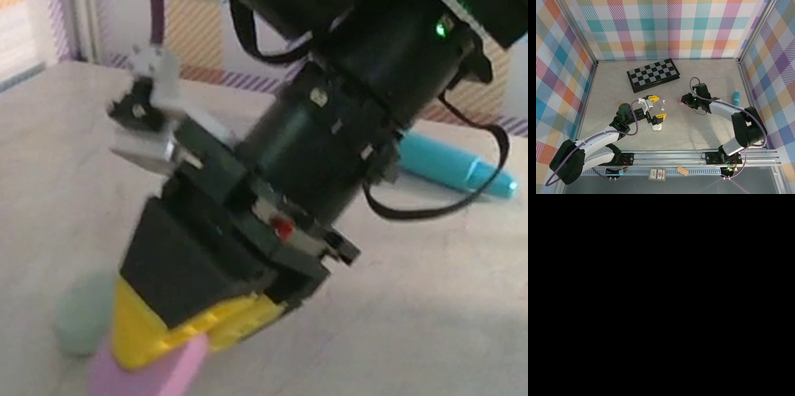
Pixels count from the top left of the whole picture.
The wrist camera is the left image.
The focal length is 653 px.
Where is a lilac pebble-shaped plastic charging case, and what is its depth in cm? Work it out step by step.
Location: (146, 378)
Opposite edges: (92, 385), (194, 377)
Apparent span = sqrt((194 - 92)**2 + (385 - 377)**2) = 102 px
Actual span ~ 4.8 cm
Depth = focal length * actual span / apparent span = 653 * 4.8 / 102 = 30.7 cm
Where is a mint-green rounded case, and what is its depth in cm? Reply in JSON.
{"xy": [83, 317], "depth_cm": 38.5}
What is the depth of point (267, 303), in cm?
28.9
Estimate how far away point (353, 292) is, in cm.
44.5
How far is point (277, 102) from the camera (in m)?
0.285
